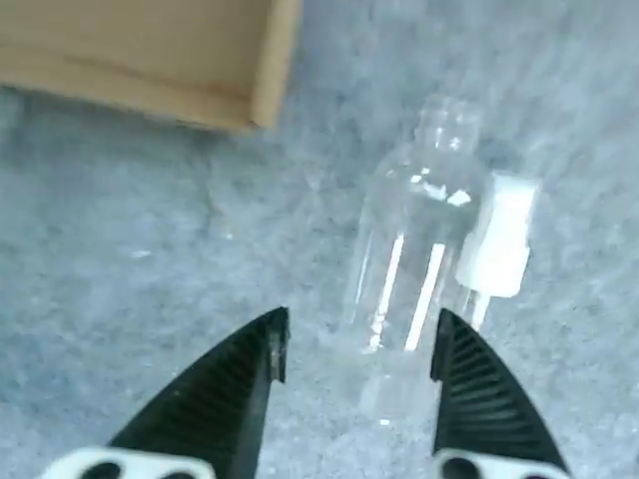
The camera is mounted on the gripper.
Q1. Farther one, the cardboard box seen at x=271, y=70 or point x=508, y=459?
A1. The cardboard box seen at x=271, y=70, by depth.

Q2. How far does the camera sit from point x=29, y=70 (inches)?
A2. Approximately 5.2 inches.

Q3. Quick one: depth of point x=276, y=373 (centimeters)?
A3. Approximately 11.4 centimeters.

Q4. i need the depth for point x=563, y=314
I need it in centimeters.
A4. The camera is 18.7 centimeters from point x=563, y=314.

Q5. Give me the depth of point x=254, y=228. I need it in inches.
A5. Roughly 6.9 inches.

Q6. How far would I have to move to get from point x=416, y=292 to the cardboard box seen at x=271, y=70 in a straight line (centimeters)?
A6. About 10.8 centimeters.

